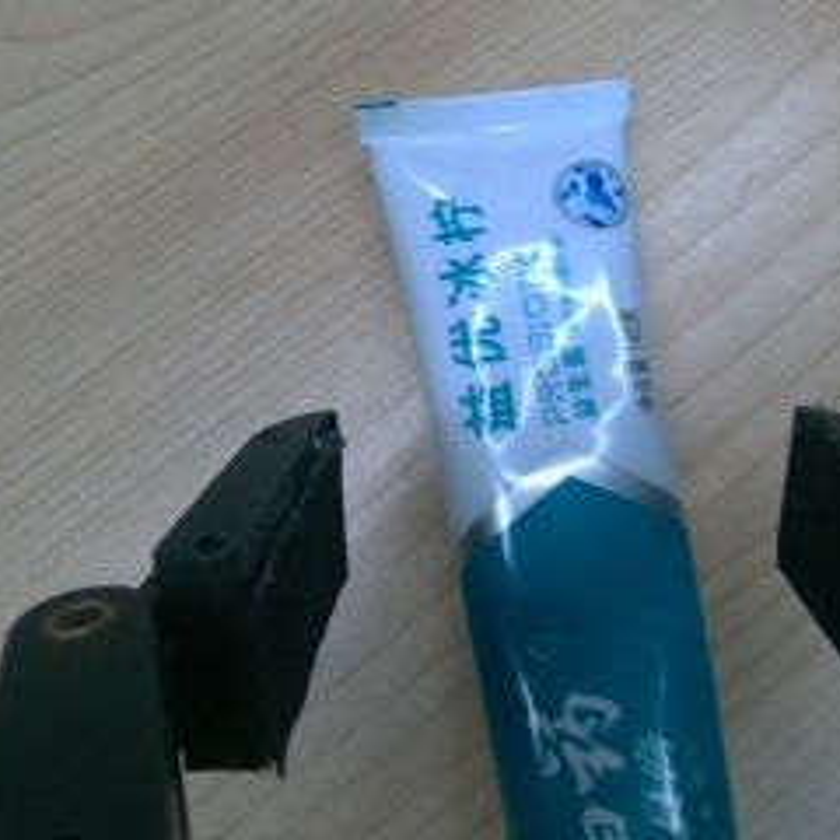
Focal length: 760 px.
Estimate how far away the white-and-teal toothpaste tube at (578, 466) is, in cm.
11.5
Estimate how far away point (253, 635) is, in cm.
6.8
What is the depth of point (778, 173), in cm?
13.2
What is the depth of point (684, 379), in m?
0.130
